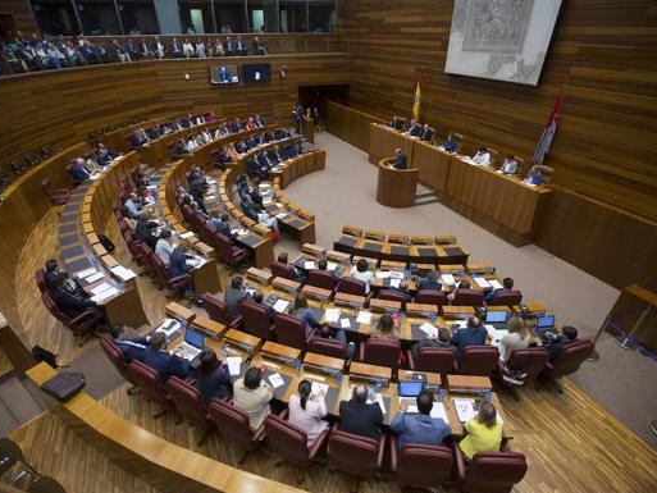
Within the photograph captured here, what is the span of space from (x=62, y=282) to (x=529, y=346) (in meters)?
5.78

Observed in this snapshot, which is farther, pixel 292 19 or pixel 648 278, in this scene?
pixel 292 19

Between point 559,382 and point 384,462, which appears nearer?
point 384,462

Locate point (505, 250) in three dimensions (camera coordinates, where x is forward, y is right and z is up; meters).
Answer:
(8.27, 3.78, -0.08)

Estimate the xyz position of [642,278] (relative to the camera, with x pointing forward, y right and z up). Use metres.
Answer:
(6.77, 5.45, -0.56)

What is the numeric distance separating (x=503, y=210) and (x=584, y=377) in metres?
4.26

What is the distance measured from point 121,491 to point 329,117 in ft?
52.1

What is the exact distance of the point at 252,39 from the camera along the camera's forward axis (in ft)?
49.1

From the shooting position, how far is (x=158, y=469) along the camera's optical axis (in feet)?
8.78

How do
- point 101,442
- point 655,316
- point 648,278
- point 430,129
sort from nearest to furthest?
point 101,442, point 655,316, point 648,278, point 430,129

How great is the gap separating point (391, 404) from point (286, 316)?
150 cm

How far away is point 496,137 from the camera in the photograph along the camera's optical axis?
10252mm

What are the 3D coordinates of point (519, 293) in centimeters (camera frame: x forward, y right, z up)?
(553, 273, -68)

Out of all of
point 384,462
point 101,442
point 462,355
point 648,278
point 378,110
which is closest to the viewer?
point 101,442

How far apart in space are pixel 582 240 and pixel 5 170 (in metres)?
11.7

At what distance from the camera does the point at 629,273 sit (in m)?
6.91

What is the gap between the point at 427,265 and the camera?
655 centimetres

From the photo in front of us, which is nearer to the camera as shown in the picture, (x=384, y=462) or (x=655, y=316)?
(x=384, y=462)

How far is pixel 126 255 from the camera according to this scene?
23.2 feet

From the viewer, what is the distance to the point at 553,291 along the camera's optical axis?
6.97m

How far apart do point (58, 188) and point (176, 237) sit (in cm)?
447

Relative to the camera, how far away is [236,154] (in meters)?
11.7

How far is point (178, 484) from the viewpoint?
2.68 meters
